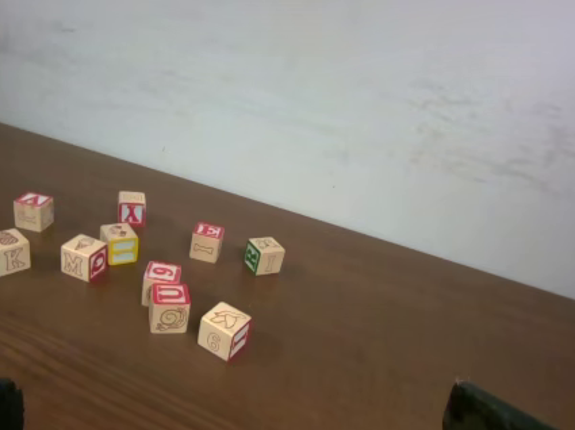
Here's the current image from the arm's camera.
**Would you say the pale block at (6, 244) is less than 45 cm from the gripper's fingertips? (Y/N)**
Y.

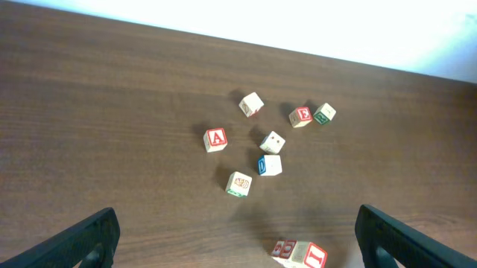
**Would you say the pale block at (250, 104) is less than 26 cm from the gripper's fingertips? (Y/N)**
N.

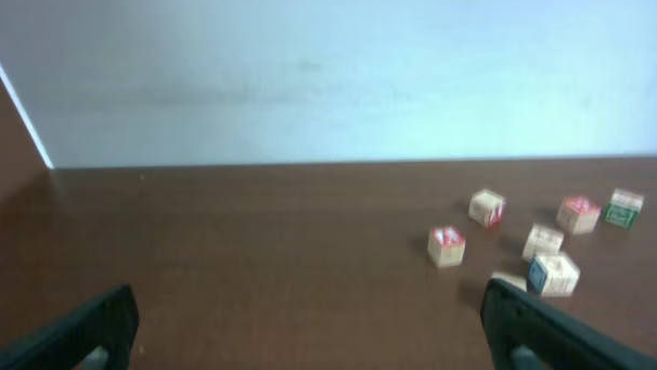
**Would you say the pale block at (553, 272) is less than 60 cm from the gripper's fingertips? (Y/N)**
Y.

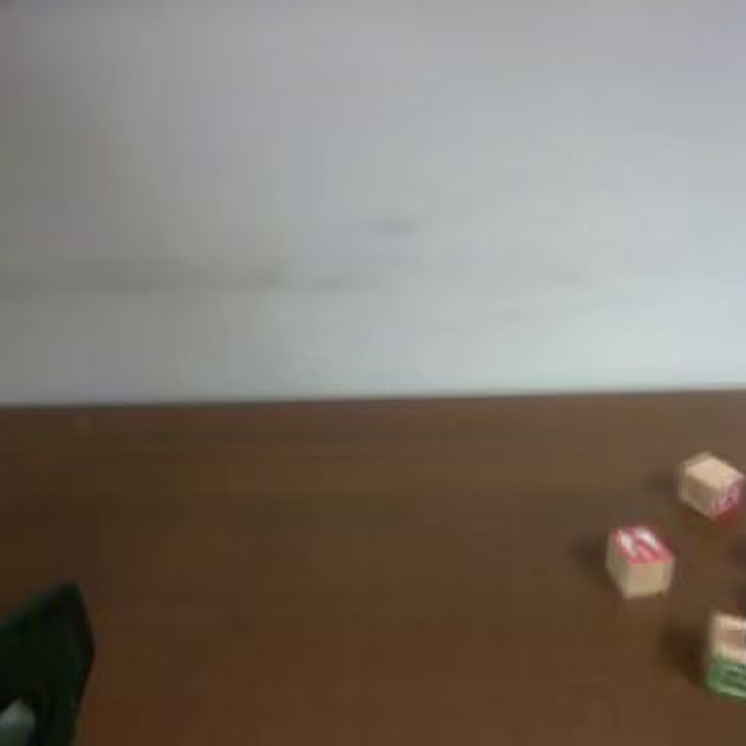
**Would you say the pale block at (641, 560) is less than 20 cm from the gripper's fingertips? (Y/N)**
N.

